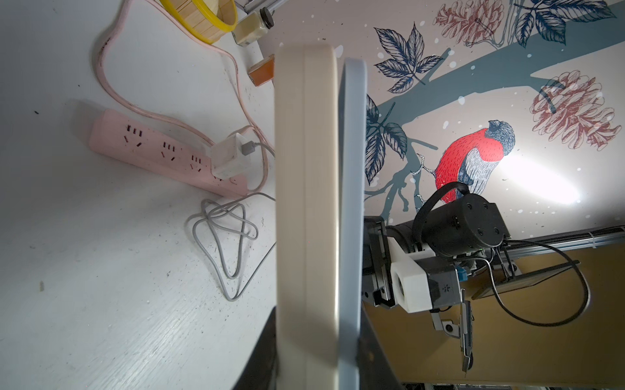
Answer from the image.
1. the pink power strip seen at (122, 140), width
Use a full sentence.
Side to side, the width of the pink power strip seen at (122, 140) is about 4.8 centimeters.
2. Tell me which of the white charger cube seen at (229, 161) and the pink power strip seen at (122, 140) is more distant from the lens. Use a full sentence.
Out of the white charger cube seen at (229, 161) and the pink power strip seen at (122, 140), the one further from the camera is the white charger cube.
